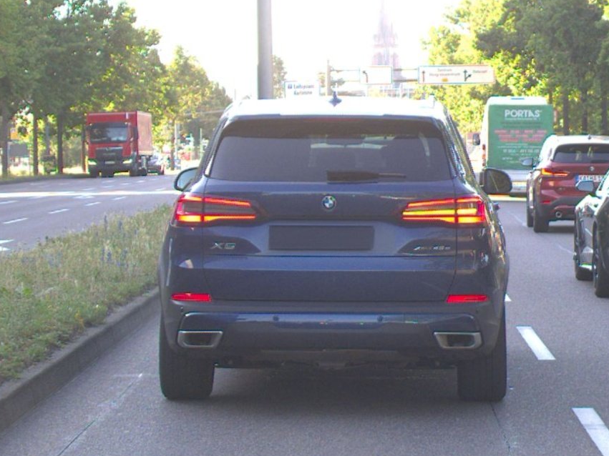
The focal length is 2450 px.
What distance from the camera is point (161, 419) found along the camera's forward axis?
1327 cm

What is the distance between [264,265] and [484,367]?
4.17ft

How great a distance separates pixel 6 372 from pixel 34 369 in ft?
0.63

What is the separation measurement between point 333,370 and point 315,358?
38 cm

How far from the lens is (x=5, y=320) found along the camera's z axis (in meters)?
16.8

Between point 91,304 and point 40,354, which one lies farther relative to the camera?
point 91,304

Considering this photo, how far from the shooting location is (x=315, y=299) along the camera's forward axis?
12.7 metres

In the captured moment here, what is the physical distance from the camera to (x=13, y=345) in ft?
49.8

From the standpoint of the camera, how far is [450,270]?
12717mm

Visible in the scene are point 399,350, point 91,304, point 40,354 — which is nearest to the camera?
point 399,350

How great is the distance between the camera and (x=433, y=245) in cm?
1268

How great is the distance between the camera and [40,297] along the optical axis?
19.3m

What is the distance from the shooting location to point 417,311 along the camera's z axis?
1274 centimetres

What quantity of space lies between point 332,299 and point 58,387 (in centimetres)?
191

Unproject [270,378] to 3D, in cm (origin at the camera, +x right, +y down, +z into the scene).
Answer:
(-19, 82, 1343)

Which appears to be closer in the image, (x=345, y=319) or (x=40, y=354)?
(x=345, y=319)

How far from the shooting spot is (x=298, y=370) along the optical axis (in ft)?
42.1

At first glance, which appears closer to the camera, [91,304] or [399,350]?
[399,350]

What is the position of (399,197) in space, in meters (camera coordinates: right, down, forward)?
(0.49, -0.16, 12.65)

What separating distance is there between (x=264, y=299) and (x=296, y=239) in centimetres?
38

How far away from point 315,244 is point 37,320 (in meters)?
4.35

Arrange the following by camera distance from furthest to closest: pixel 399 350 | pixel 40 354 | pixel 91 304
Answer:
pixel 91 304 → pixel 40 354 → pixel 399 350

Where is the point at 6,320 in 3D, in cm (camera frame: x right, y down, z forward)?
(-202, 63, 1680)
